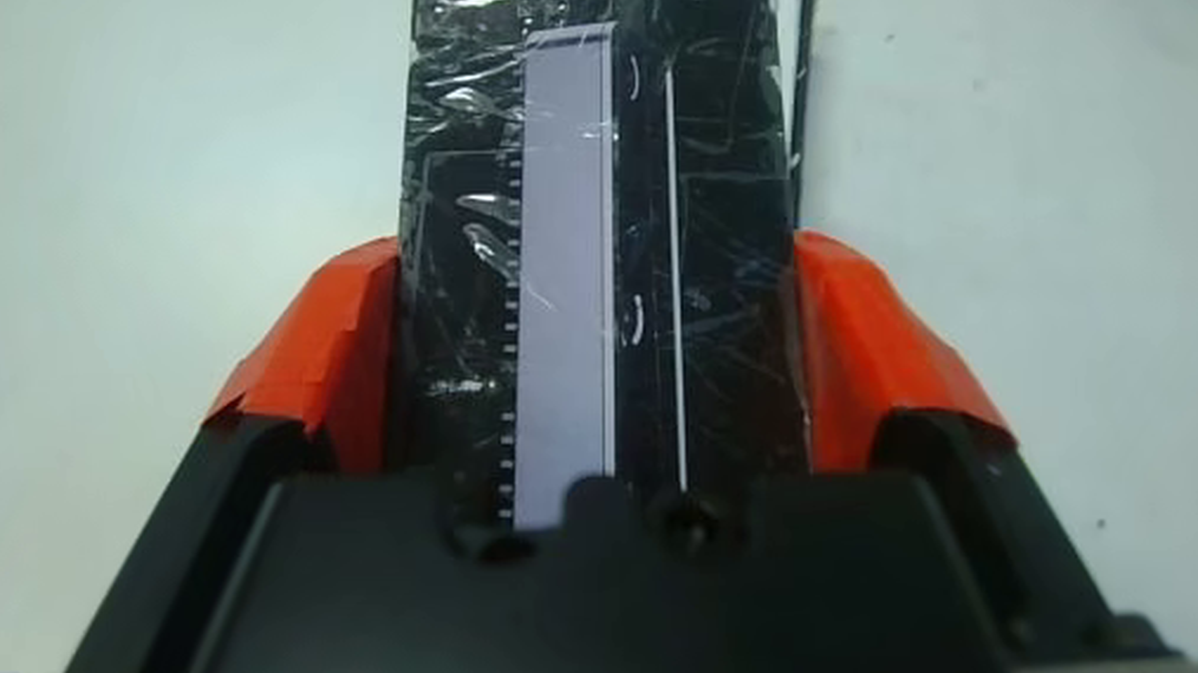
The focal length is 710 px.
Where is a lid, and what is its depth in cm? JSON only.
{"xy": [599, 199], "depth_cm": 11.2}
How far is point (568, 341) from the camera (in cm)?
10.5
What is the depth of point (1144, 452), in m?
0.167
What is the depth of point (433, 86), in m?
0.119
